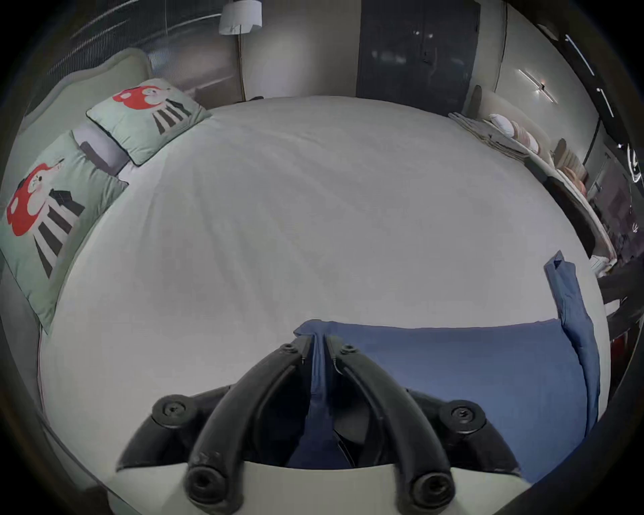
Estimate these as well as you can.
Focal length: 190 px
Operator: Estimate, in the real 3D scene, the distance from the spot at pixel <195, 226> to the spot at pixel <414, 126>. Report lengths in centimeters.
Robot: about 60.0 cm
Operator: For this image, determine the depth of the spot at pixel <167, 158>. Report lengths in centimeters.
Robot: about 34.1 cm
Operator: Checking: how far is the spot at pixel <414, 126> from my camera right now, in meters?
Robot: about 0.434 m
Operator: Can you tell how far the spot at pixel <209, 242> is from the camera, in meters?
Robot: about 0.179 m
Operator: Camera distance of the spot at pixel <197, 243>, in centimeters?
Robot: about 17.9 cm
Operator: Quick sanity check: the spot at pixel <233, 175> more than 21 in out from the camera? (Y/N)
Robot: N
